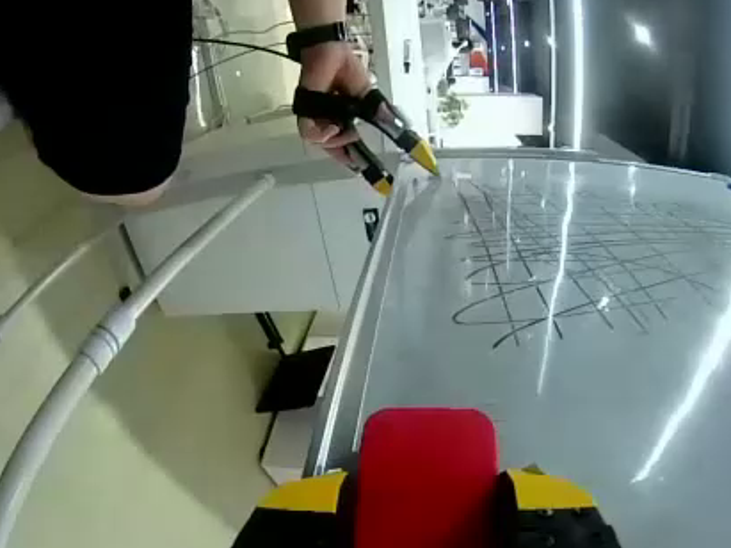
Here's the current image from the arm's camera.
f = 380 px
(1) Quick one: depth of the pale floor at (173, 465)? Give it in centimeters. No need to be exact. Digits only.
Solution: 87
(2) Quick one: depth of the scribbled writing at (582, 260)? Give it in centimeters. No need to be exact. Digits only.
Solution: 24
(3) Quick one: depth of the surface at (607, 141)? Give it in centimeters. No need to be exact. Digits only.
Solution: 324
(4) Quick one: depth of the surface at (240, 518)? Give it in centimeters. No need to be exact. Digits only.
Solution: 112
